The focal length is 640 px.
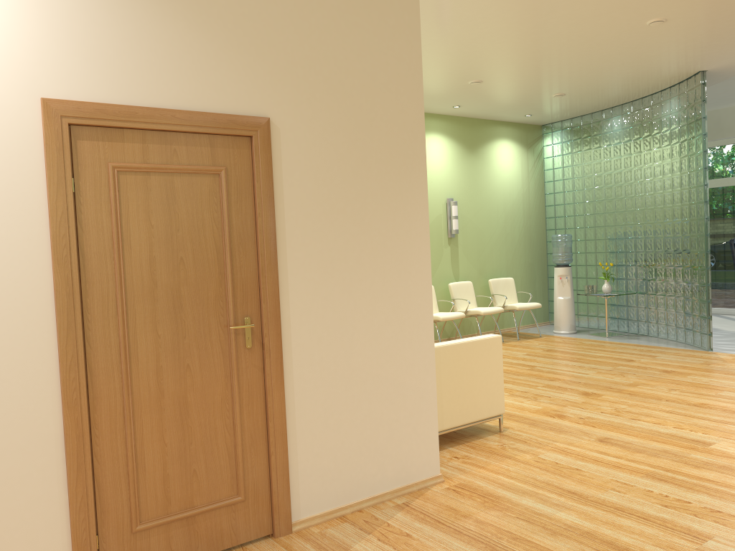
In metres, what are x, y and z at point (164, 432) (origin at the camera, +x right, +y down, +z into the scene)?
(-0.93, 0.72, 2.91)

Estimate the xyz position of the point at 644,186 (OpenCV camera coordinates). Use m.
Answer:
(3.89, -1.26, 8.94)

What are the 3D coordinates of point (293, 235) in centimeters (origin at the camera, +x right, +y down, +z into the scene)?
(-38, -21, 328)

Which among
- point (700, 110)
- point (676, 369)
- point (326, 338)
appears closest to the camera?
point (326, 338)

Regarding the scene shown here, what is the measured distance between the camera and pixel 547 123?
34.5 feet

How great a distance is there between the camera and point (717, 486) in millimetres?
3605

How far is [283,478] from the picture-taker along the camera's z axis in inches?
128

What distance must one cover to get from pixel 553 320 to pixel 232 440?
27.9 feet

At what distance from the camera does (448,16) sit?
533 cm

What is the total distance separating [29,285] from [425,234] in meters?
2.12

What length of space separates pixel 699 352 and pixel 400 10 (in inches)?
237

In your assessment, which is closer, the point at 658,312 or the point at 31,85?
the point at 31,85

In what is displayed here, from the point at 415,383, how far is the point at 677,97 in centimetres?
644

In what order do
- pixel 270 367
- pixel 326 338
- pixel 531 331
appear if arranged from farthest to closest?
pixel 531 331 > pixel 326 338 > pixel 270 367

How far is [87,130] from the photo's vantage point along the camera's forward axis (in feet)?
8.90

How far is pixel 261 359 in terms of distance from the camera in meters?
3.19

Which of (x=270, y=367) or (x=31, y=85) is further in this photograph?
(x=270, y=367)

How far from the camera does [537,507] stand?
3.44m

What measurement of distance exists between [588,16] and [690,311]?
4.36m

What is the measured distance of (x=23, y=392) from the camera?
257 cm

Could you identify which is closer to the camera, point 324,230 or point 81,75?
point 81,75

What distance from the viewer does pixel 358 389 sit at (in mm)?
3527

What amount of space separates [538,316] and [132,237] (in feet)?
28.8
